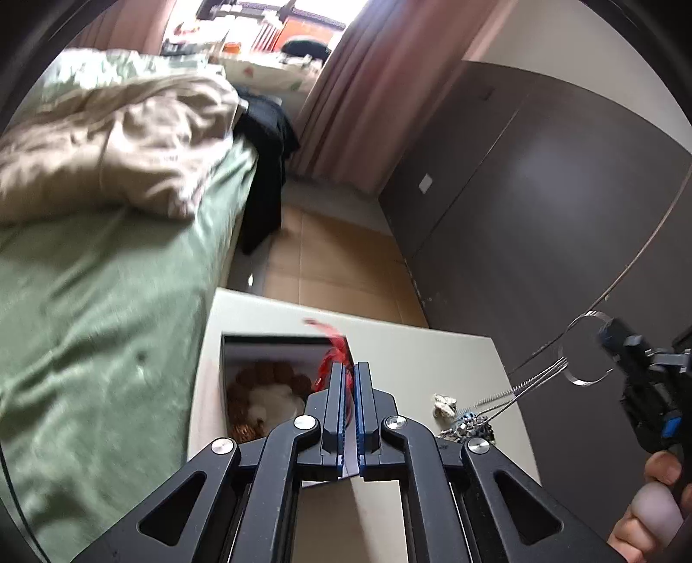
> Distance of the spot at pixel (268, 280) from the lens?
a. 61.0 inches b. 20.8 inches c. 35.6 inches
c
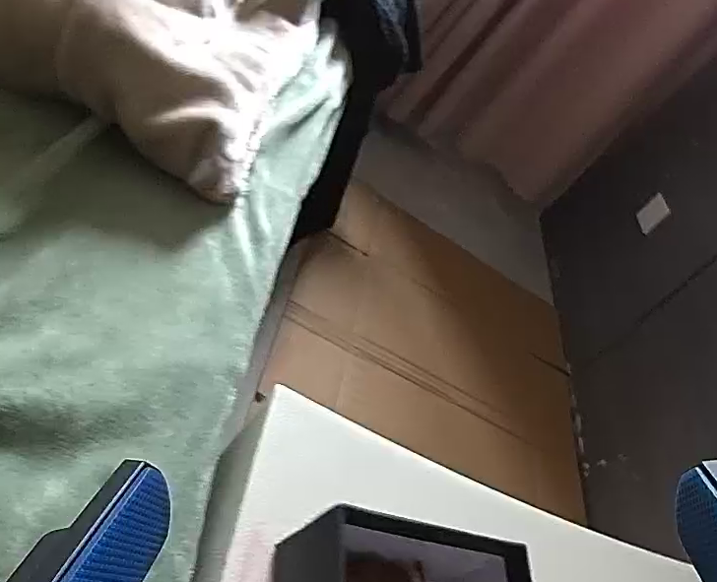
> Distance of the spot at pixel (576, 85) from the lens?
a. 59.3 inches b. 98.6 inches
a
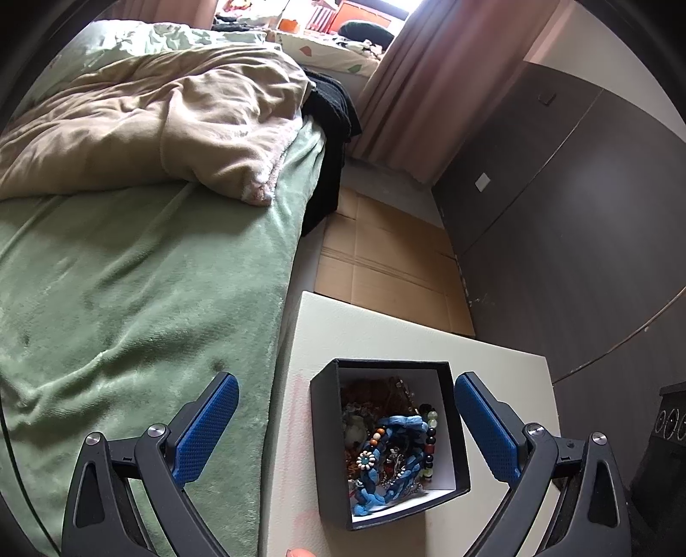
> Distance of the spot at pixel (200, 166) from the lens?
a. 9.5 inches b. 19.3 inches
a
